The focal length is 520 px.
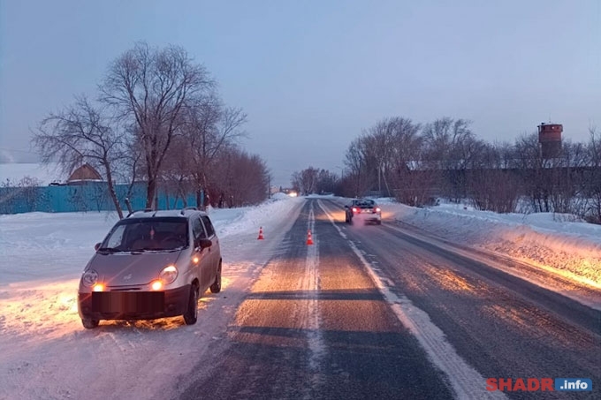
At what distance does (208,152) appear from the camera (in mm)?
44000

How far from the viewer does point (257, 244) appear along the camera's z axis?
2044 centimetres

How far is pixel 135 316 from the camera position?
7070 mm

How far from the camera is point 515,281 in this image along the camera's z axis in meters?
10.7

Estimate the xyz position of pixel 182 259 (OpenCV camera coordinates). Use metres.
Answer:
(-1.74, 0.87, 7.75)

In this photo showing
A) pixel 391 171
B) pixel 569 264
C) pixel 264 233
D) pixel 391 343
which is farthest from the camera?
pixel 391 171

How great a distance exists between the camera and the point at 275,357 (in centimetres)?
595

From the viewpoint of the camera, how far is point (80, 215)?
165 ft

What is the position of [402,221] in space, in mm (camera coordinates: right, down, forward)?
(6745, 1402, 34656)

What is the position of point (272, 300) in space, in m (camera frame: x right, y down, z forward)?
(-0.49, 1.77, 9.20)

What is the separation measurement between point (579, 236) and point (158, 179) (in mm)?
25008

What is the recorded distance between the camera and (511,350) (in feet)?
19.6

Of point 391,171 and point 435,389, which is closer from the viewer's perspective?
point 435,389

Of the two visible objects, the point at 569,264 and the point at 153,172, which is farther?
the point at 153,172

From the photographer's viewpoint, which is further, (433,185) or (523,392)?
(433,185)

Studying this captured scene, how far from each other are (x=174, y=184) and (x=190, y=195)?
35.6 feet

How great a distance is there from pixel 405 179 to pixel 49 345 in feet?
148

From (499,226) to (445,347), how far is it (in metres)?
15.3

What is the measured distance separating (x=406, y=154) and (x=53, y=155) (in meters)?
50.6

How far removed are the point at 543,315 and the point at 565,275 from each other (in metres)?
4.02

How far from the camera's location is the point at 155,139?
28.8 m

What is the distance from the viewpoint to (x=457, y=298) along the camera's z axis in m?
9.09

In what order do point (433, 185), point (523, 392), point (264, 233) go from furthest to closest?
point (433, 185)
point (264, 233)
point (523, 392)
